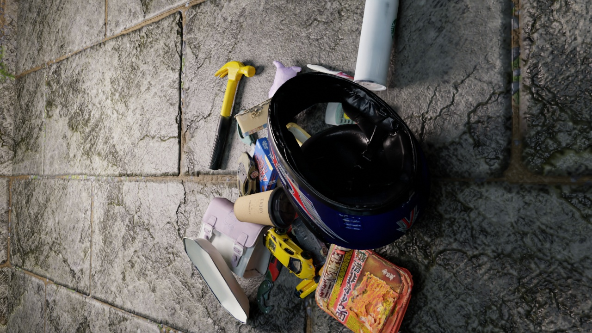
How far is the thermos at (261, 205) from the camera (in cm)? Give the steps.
Edges: (233, 208), (294, 208)
True size across the view ≈ 13.8 cm
Size in the image = 294 − 233 = 61 px
Focal length ≈ 420 px
Depth = focal length × true size / size in the image = 420 × 13.8 / 61 = 95.0 cm
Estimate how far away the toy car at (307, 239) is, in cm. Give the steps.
Edges: (293, 222), (325, 260)
True size across the view ≈ 11.2 cm
Size in the image = √((325 − 293)² + (260 − 222)²) = 50 px
Depth = focal length × true size / size in the image = 420 × 11.2 / 50 = 94.1 cm
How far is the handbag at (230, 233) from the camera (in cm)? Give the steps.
Edges: (203, 216), (268, 262)
True size across the view ≈ 20.2 cm
Size in the image = √((268 − 203)² + (262 − 216)²) = 80 px
Depth = focal length × true size / size in the image = 420 × 20.2 / 80 = 106.0 cm
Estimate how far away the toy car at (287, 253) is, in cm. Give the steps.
Edges: (267, 232), (315, 276)
True size across the view ≈ 14.8 cm
Size in the image = √((315 − 267)² + (276 − 232)²) = 65 px
Depth = focal length × true size / size in the image = 420 × 14.8 / 65 = 95.6 cm
